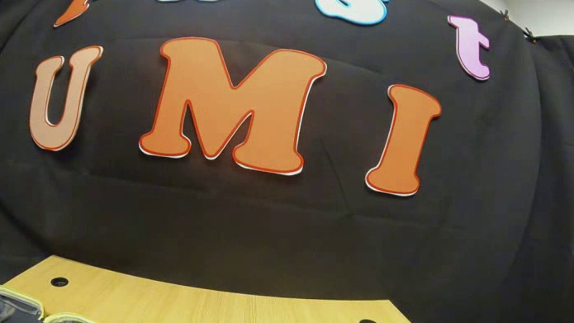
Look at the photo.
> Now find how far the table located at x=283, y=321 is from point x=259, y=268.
around 0.164 m
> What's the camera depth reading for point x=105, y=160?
around 0.525 m
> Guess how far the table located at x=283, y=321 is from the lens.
around 0.519 m
